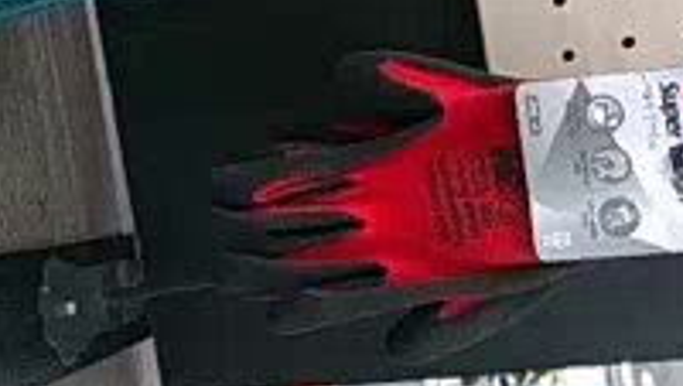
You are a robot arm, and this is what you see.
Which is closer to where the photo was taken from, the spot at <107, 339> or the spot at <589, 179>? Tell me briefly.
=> Should be the spot at <589, 179>.
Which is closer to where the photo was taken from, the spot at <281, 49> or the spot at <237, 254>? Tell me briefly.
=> Should be the spot at <237, 254>.
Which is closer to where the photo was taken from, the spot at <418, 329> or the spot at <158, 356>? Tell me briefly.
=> Should be the spot at <418, 329>.
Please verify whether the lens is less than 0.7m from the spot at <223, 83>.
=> Yes.
